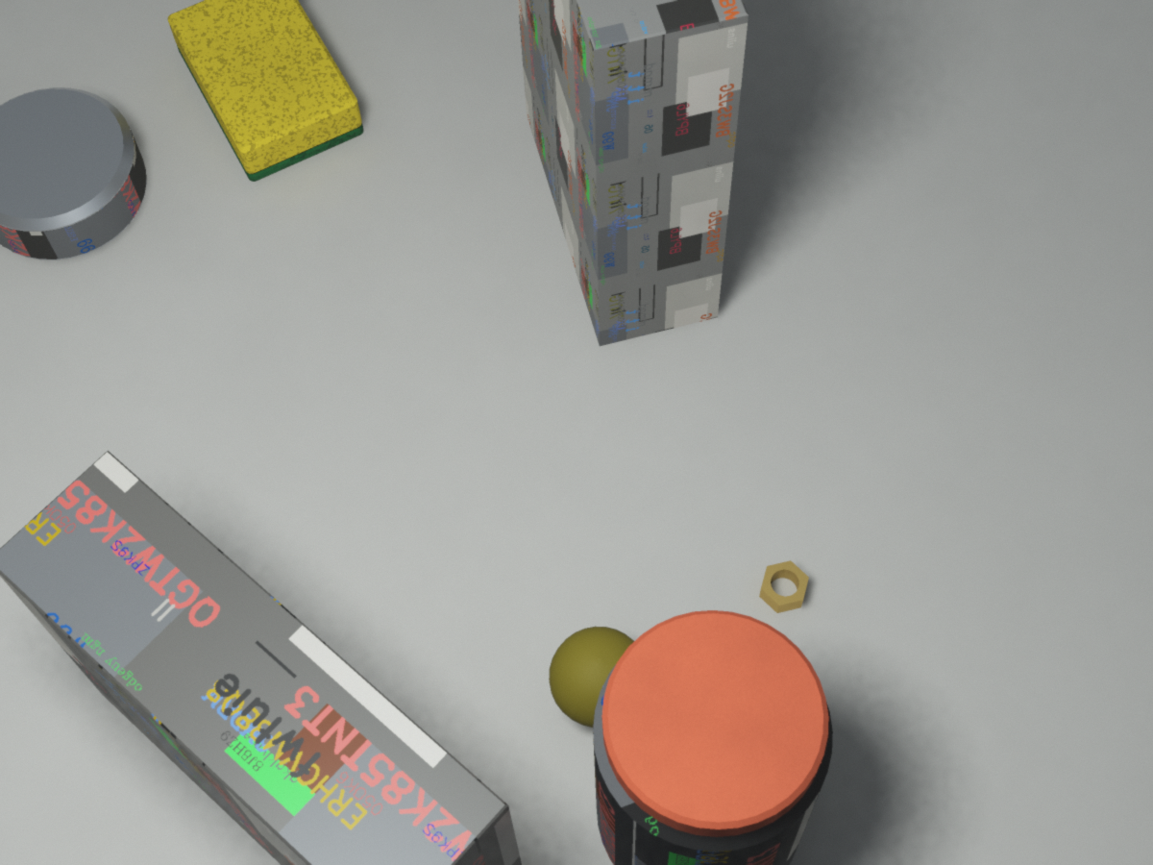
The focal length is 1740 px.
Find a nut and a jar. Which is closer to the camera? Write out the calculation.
Nut: pixel (783, 573), depth ≈ 77.8 cm
Jar: pixel (709, 745), depth ≈ 60.9 cm
Compare the depths: 60.9 < 77.8
Answer: jar
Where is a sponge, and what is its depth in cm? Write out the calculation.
Location: (266, 81)
Endpoints: (208, 105), (323, 43)
Size in pixels = √((323 - 208)² + (105 - 43)²) = 131 px
Real size ≈ 6.7 cm
Depth = focal length · real size / size in pixels = 1740 · 6.7 / 131 = 89.0 cm
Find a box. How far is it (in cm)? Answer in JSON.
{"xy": [638, 148], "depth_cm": 70.0}
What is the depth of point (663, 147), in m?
0.704
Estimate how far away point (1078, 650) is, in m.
0.765
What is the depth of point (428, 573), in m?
0.788
